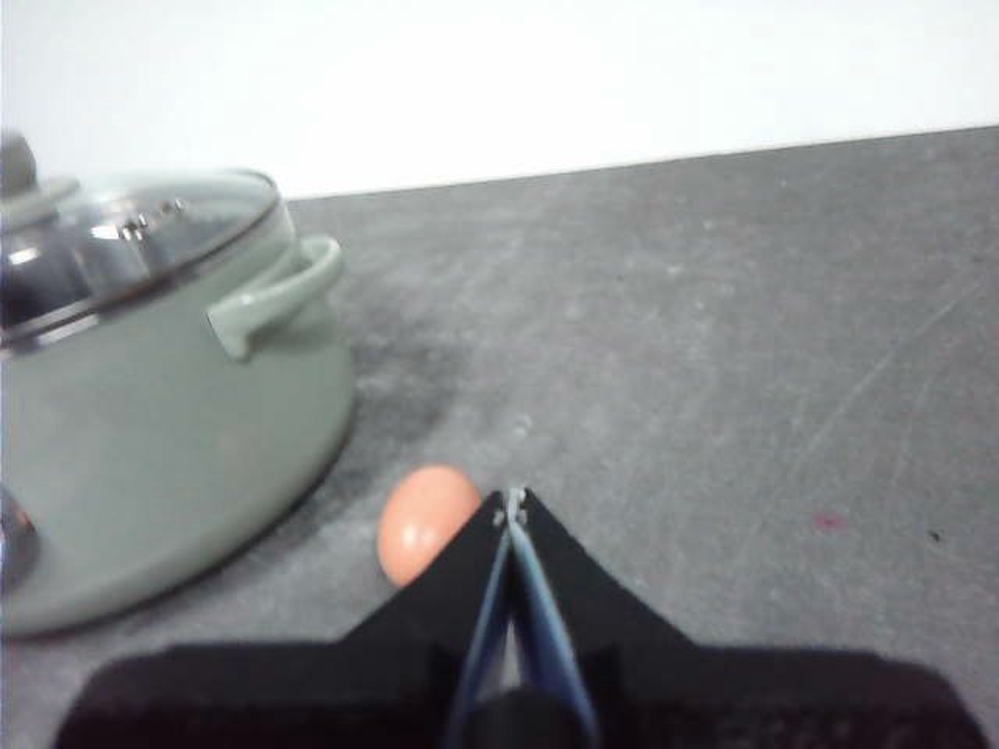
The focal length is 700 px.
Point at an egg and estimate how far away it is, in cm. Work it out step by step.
Pixel: (434, 500)
Edges: (380, 563), (459, 472)
Size in the image = sqrt((459 - 380)**2 + (563 - 472)**2) = 121 px
Actual size ~ 5.0 cm
Distance from the camera = focal length * actual size / size in the image = 700 * 5.0 / 121 = 28.9 cm
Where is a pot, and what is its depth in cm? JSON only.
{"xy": [178, 378], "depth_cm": 27.8}
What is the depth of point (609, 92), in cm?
72.6
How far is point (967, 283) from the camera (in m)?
0.420
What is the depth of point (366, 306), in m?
0.573
